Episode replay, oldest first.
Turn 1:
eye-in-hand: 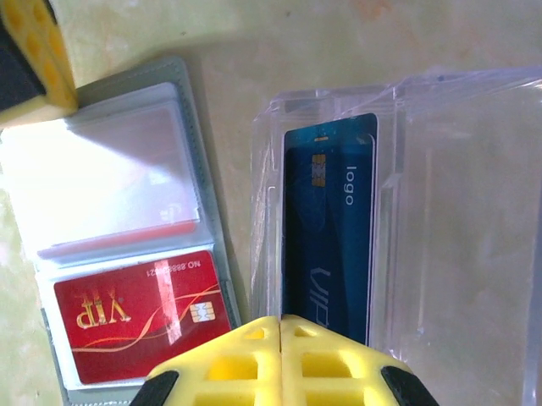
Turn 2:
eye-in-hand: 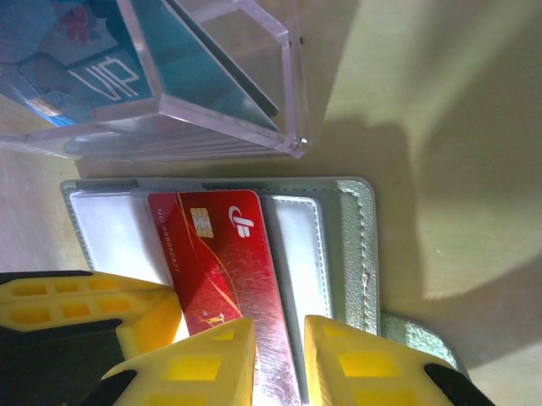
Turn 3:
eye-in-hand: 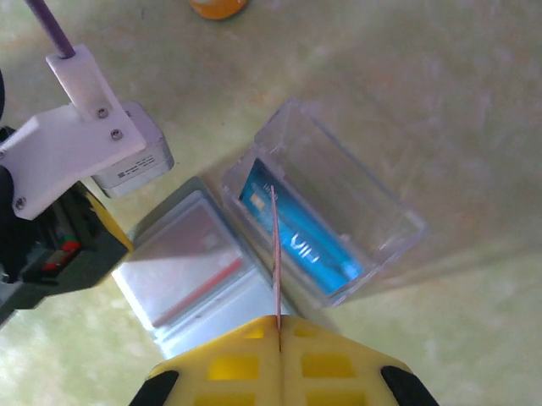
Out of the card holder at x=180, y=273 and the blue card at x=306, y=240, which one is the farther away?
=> I'd go with the card holder.
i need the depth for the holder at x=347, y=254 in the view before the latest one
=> I'd estimate 9.3 centimetres.
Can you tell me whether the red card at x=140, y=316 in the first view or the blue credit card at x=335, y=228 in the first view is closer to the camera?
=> The blue credit card is closer.
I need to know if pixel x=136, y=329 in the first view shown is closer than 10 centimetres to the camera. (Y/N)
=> N
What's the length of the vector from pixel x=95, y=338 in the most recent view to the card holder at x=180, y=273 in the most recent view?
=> Roughly 9.6 centimetres in a straight line.
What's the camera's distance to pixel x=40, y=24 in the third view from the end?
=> Its depth is about 12.3 centimetres.
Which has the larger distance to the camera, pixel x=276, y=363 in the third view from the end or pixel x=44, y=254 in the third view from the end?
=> Pixel x=44, y=254 in the third view from the end sits farther back.
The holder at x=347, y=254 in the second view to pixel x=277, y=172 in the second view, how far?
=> 3.2 centimetres
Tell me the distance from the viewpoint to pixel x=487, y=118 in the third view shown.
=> Around 22.2 centimetres.
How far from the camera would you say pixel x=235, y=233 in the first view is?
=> Roughly 15.1 centimetres.
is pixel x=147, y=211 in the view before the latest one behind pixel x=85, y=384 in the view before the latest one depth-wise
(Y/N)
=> Y
